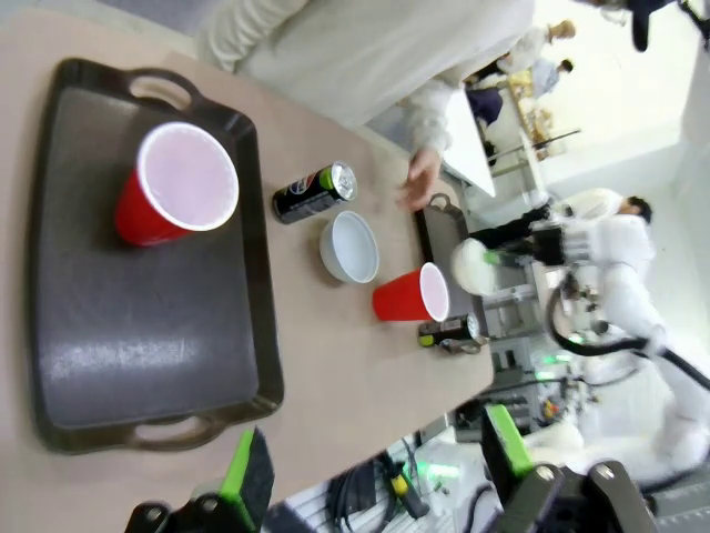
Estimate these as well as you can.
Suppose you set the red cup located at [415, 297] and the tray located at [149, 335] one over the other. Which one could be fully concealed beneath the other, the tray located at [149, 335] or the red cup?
the red cup

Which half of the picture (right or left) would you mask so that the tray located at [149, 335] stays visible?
right

